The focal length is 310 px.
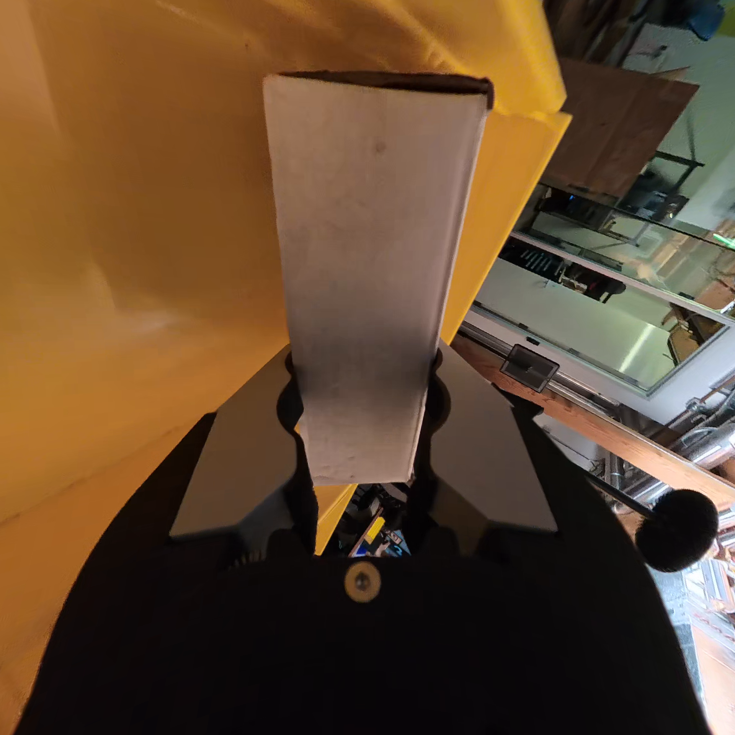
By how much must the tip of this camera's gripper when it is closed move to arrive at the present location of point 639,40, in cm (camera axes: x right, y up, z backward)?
(392.2, 470.1, -428.5)

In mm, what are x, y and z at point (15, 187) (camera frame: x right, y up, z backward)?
(-98, 50, -86)

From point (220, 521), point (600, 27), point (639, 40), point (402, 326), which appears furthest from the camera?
point (639, 40)

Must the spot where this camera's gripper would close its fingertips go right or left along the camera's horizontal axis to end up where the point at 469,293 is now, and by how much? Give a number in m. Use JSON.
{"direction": "right", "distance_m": 0.066}

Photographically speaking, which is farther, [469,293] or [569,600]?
[469,293]

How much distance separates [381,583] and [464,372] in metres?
0.074

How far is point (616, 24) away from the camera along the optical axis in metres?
1.962

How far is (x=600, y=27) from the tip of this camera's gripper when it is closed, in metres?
3.433

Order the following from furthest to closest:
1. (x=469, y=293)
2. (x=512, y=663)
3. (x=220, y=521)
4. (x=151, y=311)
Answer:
(x=469, y=293) → (x=151, y=311) → (x=220, y=521) → (x=512, y=663)

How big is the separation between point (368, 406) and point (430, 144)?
8.6 centimetres

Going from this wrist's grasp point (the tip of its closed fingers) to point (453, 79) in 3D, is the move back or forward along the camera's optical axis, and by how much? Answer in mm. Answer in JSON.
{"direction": "back", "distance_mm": 83}

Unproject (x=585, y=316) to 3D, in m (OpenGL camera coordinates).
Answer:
(2.696, 0.627, -3.814)

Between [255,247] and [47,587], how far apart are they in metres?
0.170

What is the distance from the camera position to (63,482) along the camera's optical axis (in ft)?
0.474

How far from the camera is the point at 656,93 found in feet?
5.399

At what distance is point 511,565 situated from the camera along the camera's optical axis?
0.056 m

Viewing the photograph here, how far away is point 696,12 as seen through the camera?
11.316 feet

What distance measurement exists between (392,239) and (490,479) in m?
0.069

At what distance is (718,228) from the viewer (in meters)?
4.453

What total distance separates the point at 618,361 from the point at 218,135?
442.5 cm

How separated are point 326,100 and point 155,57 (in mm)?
69

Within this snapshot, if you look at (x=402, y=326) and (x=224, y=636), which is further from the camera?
(x=402, y=326)

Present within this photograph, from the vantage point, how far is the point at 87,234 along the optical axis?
0.104m

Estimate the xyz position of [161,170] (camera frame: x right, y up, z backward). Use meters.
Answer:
(-0.074, 0.071, -0.111)

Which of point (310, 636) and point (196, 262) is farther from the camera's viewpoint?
point (196, 262)

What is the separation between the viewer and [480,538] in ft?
0.210

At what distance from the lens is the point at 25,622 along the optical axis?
114 millimetres
